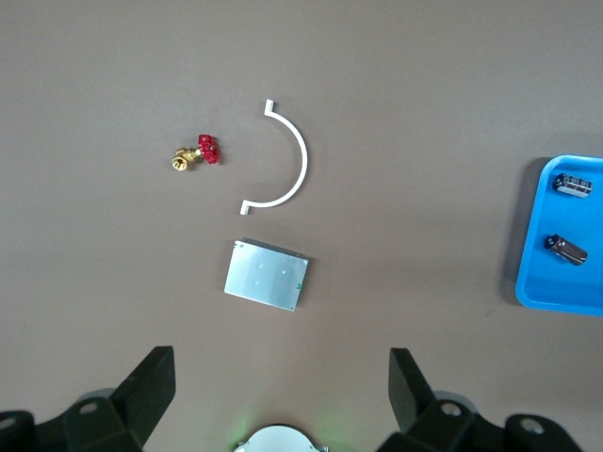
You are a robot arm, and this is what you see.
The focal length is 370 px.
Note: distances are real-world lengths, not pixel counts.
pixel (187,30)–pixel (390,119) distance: 37.1 cm
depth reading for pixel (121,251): 68.3 cm
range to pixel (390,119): 61.4 cm
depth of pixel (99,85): 62.9 cm
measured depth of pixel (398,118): 61.3 cm
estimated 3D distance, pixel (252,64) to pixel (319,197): 25.0 cm
